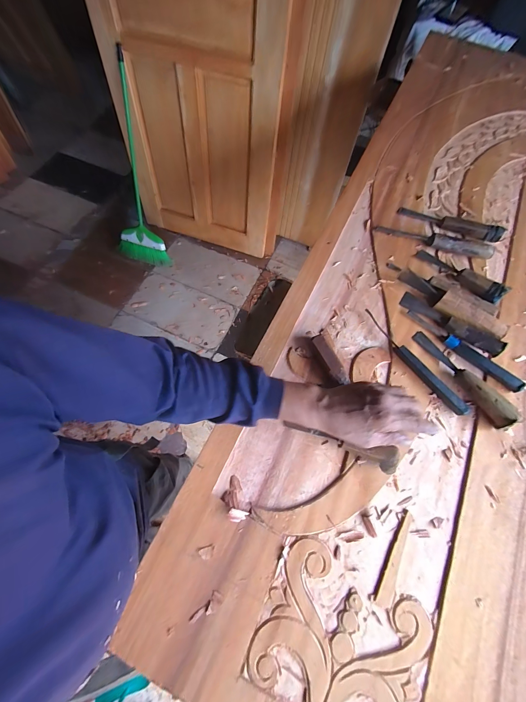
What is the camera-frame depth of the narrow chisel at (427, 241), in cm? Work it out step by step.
Edge pixels: (374, 230), (494, 253)
True size across the view ≈ 26.9 cm
Size in the image = √((494 − 374)² + (253 − 230)²) = 122 px
Focal length ≈ 280 px
Depth = focal length × true size / size in the image = 280 × 26.9 / 122 = 61.7 cm
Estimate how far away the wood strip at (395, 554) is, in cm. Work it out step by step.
Edge pixels: (410, 514), (380, 607)
True size across the view ≈ 14.5 cm
Size in the image = √((410 − 380)² + (607 − 514)²) = 98 px
Depth = focal length × true size / size in the image = 280 × 14.5 / 98 = 41.4 cm
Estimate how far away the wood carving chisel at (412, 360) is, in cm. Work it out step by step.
Edge pixels: (366, 312), (469, 410)
True size across the view ≈ 26.5 cm
Size in the image = √((469 − 366)² + (410 − 312)²) = 142 px
Depth = focal length × true size / size in the image = 280 × 26.5 / 142 = 52.3 cm
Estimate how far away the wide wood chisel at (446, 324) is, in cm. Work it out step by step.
Edge pixels: (401, 297), (503, 351)
True size across the view ≈ 22.1 cm
Size in the image = √((503 − 401)² + (351 − 297)²) = 115 px
Depth = focal length × true size / size in the image = 280 × 22.1 / 115 = 53.8 cm
